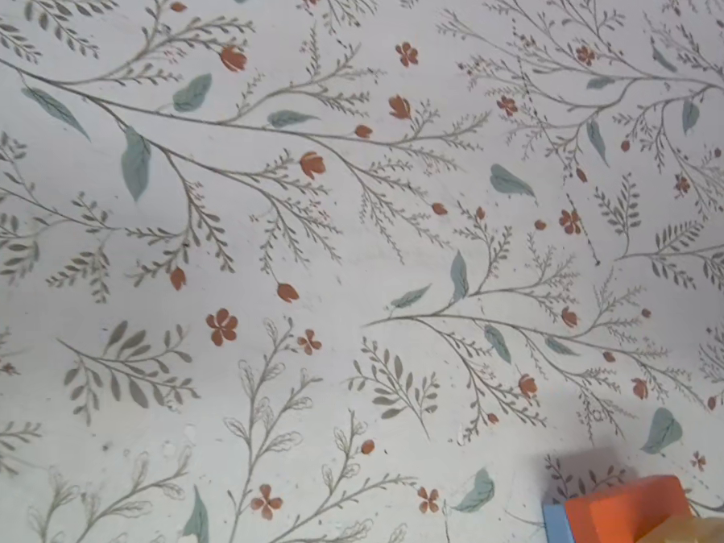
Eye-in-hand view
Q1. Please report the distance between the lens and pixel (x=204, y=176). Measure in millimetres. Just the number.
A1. 279

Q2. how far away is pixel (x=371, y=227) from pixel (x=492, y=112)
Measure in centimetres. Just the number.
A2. 12.7

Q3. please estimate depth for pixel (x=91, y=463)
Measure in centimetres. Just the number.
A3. 21.0

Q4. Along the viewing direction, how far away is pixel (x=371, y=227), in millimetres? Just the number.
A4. 316

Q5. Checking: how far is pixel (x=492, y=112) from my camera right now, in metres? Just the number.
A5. 0.387

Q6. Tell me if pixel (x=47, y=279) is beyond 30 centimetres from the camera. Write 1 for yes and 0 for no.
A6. 0

